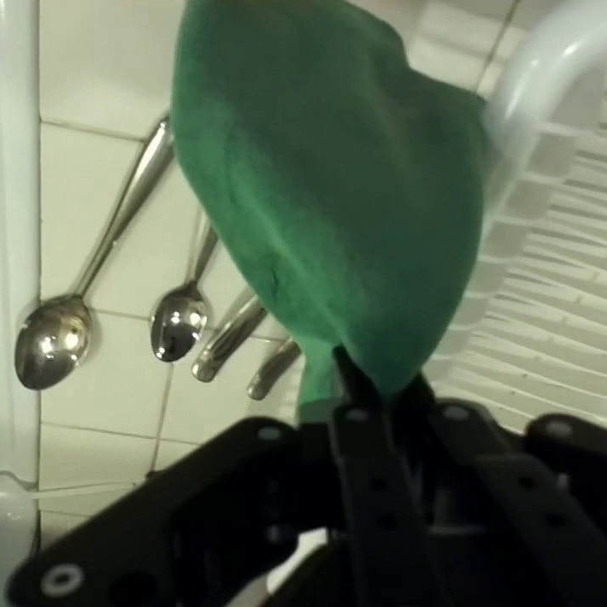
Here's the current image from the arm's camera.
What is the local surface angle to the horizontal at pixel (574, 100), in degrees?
26
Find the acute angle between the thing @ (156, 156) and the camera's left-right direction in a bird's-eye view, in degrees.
57
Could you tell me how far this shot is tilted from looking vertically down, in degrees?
39
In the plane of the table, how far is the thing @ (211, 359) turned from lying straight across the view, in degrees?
55
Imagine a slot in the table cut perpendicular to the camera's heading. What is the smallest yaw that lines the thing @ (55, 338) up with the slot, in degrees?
50
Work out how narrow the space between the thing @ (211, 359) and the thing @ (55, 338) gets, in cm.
7
